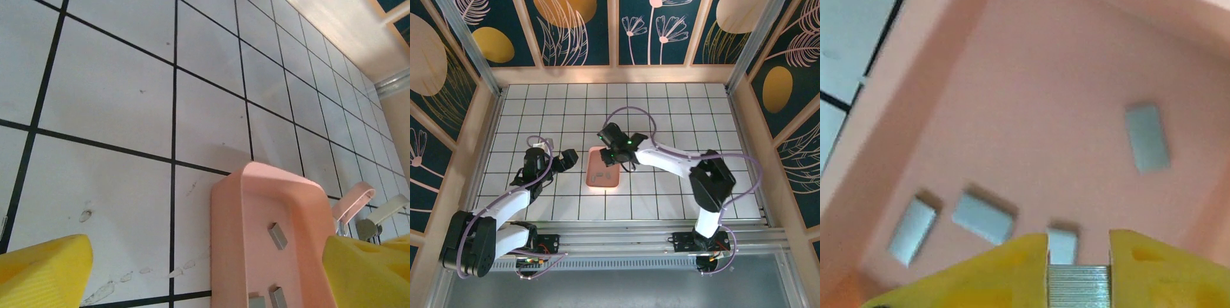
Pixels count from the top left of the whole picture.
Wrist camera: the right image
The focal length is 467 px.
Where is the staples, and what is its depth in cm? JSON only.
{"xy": [983, 216], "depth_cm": 18.8}
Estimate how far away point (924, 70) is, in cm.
19.7
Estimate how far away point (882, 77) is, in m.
0.20
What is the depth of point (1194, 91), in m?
0.18
